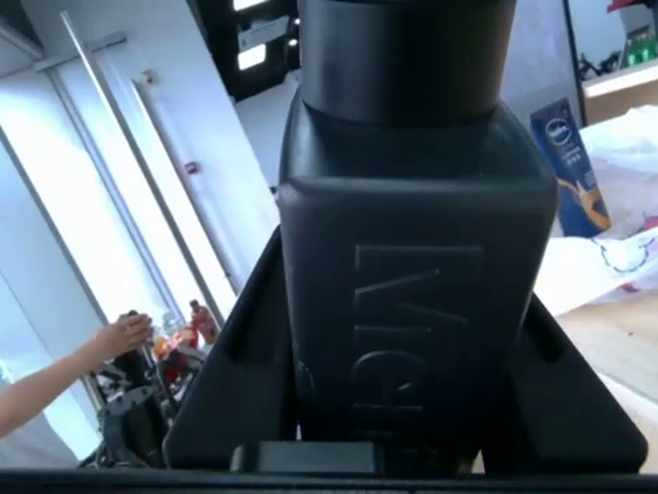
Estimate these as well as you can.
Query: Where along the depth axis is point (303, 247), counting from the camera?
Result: 61 millimeters.
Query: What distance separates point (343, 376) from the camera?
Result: 75 millimeters.
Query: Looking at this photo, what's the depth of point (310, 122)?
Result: 69 millimeters.
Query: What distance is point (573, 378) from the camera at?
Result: 78 millimeters.
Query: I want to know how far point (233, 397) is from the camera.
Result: 75 millimeters.
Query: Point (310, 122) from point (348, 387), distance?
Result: 43 millimeters.
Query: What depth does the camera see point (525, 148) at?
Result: 63 millimeters.
